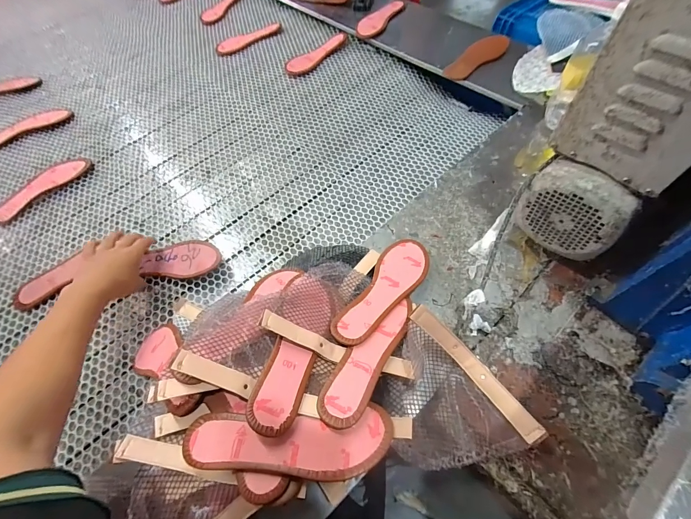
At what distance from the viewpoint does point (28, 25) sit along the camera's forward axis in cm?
111.9

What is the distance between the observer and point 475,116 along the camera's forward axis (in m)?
0.812

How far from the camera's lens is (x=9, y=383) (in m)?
0.290

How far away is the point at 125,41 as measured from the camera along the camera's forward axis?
1.038m

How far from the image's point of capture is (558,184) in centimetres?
42.8

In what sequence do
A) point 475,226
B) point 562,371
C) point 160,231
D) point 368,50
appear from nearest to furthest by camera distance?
point 562,371 < point 475,226 < point 160,231 < point 368,50

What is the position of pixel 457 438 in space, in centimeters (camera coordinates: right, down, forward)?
(14.1, 22.4, 39.5)

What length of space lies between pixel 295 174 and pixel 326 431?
20.92 inches

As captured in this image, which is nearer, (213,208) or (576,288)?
(576,288)

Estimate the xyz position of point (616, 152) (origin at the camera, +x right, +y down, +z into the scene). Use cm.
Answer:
(32.8, -12.9, 38.2)

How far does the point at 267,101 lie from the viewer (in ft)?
2.787

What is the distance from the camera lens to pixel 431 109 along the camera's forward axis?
820mm

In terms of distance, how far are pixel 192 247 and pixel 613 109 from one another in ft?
2.201

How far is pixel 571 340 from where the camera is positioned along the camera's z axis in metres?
0.454

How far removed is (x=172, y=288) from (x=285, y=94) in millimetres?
592

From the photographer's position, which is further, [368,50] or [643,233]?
[368,50]

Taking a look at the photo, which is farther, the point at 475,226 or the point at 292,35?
the point at 292,35

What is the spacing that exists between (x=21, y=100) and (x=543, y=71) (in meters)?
1.477

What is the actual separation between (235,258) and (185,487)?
36.9cm

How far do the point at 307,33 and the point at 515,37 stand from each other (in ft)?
1.993

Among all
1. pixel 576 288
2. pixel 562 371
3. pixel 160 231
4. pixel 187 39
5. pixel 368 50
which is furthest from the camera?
pixel 187 39

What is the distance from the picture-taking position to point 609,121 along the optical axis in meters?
0.367

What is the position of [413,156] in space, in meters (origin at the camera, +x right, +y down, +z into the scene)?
(0.155, -0.235, 0.727)
